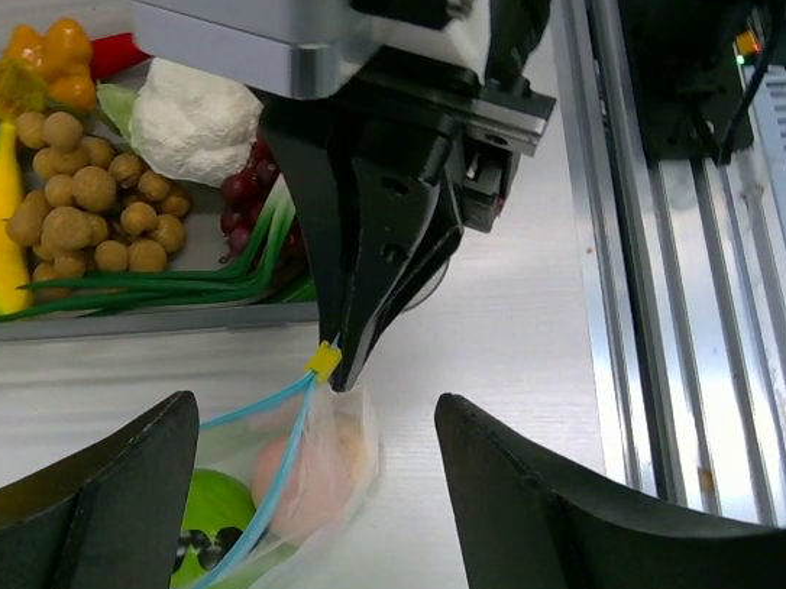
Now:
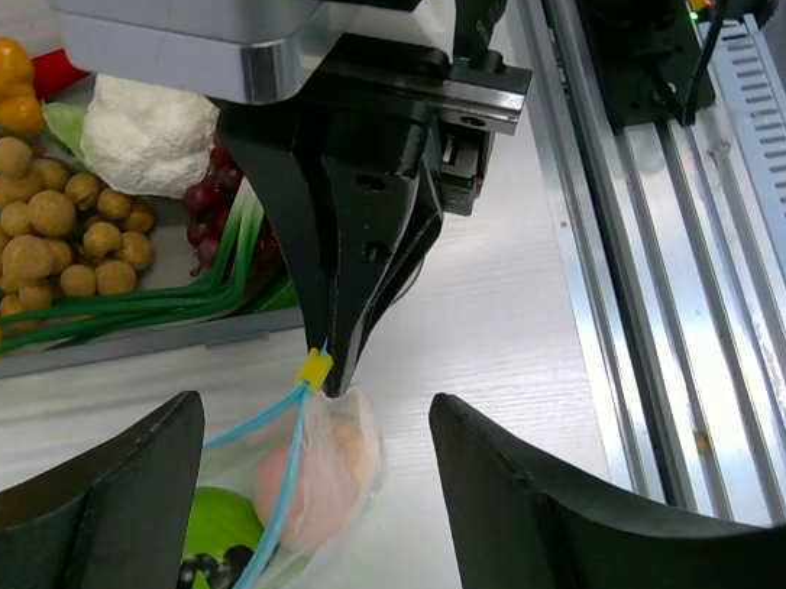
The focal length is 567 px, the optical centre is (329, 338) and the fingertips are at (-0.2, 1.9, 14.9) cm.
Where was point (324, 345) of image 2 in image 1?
[335, 339]
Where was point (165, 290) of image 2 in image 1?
[194, 272]
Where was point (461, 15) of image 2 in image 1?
[496, 40]
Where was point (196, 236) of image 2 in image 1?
[229, 225]
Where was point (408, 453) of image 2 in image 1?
[411, 458]
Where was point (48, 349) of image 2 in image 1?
[76, 317]
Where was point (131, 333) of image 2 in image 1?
[156, 310]
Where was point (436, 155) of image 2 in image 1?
[459, 168]
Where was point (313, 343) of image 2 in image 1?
[325, 336]
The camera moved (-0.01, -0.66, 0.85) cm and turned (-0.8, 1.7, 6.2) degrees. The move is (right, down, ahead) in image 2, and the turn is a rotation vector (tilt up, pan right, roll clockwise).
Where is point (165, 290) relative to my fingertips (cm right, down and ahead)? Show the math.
In image 1: (194, 272)
Lens distortion: small, but the shift is too small to rely on once the turn is undone
Depth by eye: about 33.5 cm
Right of the camera = (x - centre x) * depth / focal length = (165 - 329) * 33.5 / 567 = -9.7 cm
Down from the camera = (y - centre y) * depth / focal length = (290 - 338) * 33.5 / 567 = -2.8 cm
From the fingertips = (right, down, depth) - fingertips = (-9.7, -2.8, 33.5) - (-0.2, 1.9, 14.9) = (-9.5, -4.7, 18.6) cm
Between the fingers? no
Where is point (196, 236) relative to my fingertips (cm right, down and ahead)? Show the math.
In image 1: (229, 225)
Lens distortion: small
Corrected for the turn = (229, 225) rotated by (0.8, -1.7, -6.2) degrees = (199, 229)
Parallax in y = 229 - 236 = -7 px, too small to triangulate
Depth by eye: about 35.3 cm
Right of the camera = (x - centre x) * depth / focal length = (196 - 329) * 35.3 / 567 = -8.3 cm
Down from the camera = (y - centre y) * depth / focal length = (236 - 338) * 35.3 / 567 = -6.4 cm
From the fingertips = (right, down, depth) - fingertips = (-8.3, -6.4, 35.3) - (-0.2, 1.9, 14.9) = (-8.1, -8.3, 20.4) cm
Between the fingers? no
